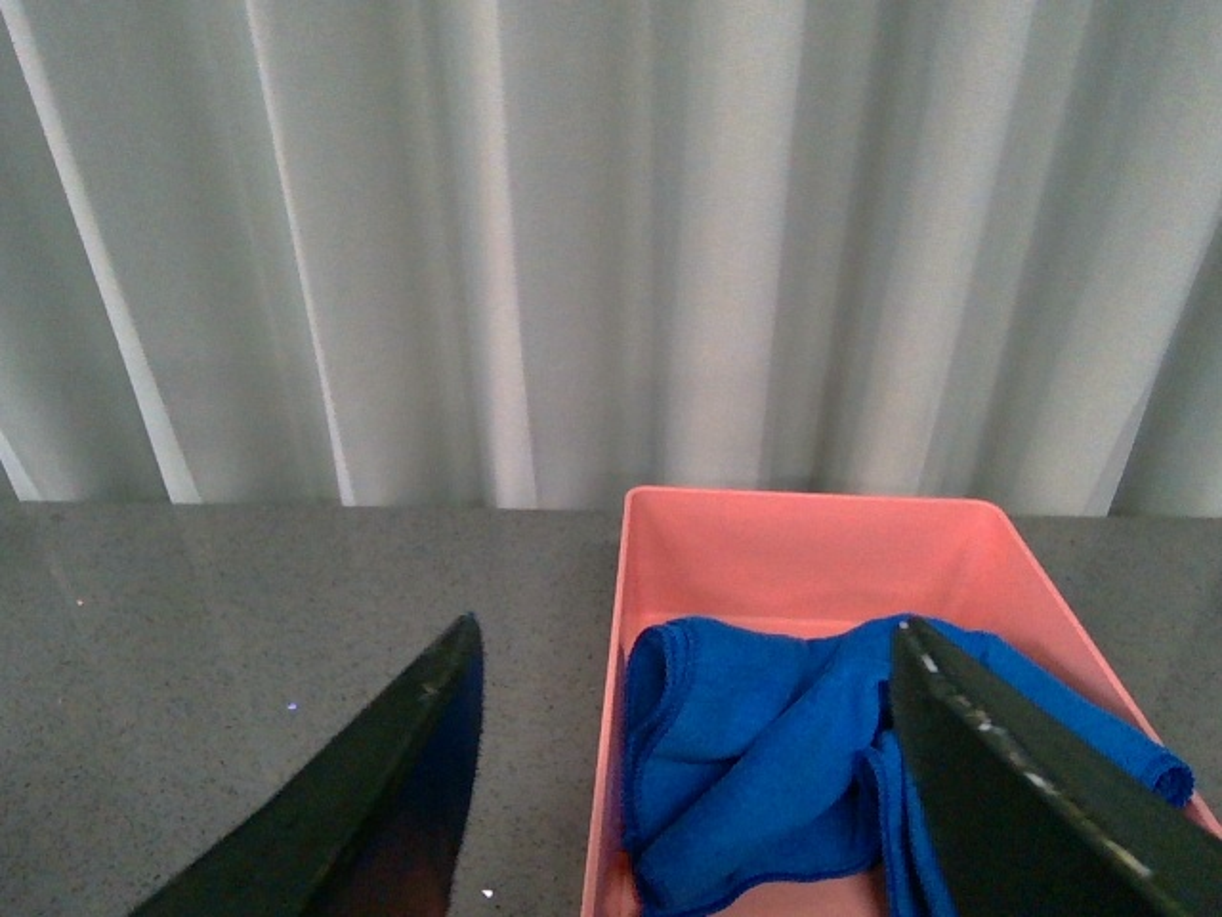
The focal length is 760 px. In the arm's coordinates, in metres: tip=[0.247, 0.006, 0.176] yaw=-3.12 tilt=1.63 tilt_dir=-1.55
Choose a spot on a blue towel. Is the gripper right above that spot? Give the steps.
Blue towel: at (764, 755)
Spot straight below the gripper: below the image
Error right in the image ≈ 0.064 m
Error up in the image ≈ 0.193 m
Image right, in the arm's axes = (cos(yaw), sin(yaw)) = (cos(-3.12), sin(-3.12)) = (-1.000, -0.022)
Image up, in the arm's axes = (-sin(yaw), cos(yaw)) = (0.022, -1.000)
Move = error right × image right + error up × image up = 0.064 × (-1.000, -0.022) + 0.193 × (0.022, -1.000) = (-0.060, -0.194) m
New position = tip + move = (0.247, 0.006) + (-0.060, -0.194) = (0.187, -0.188) m
Length of the move = √((-0.060)² + (-0.194)²) = 0.203 m
Lined up (within 0.02 m)? 0.203 ≥ 0.02, so no
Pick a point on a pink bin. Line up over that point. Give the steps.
Pink bin: at (802, 537)
Spot straight below the gripper: below the image
Error right in the image ≈ 0.119 m
Error up in the image ≈ 0.365 m
Image right, in the arm's axes = (cos(yaw), sin(yaw)) = (cos(-3.12), sin(-3.12)) = (-1.000, -0.022)
Image up, in the arm's axes = (-sin(yaw), cos(yaw)) = (0.022, -1.000)
Move = error right × image right + error up × image up = 0.119 × (-1.000, -0.022) + 0.365 × (0.022, -1.000) = (-0.111, -0.368) m
New position = tip + move = (0.247, 0.006) + (-0.111, -0.368) = (0.136, -0.362) m
Length of the move = √((-0.111)² + (-0.368)²) = 0.384 m
Lined up before moving (within 0.02 m)? 0.384 ≥ 0.02, so no
